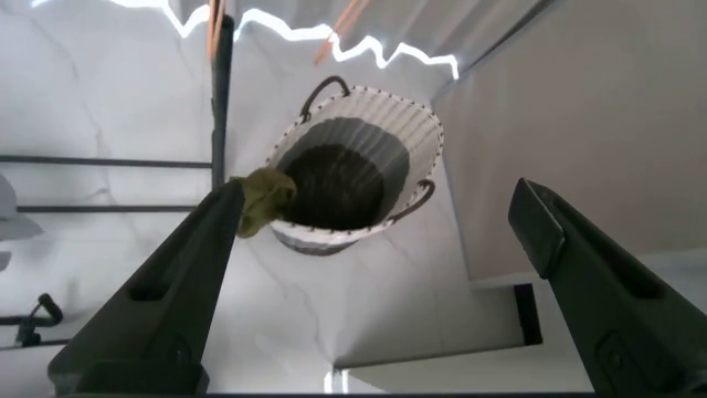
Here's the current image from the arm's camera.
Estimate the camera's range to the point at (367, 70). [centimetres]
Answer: Somewhere near 149.3 cm.
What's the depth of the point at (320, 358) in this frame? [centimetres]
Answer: About 112.1 cm from the camera.
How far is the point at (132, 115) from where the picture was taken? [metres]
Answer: 1.127 m or so.
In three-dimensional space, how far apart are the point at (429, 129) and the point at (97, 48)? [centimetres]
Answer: They're about 109.1 cm apart.
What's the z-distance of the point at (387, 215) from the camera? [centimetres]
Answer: 98.9 cm.
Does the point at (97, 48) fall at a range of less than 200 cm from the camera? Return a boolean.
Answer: True
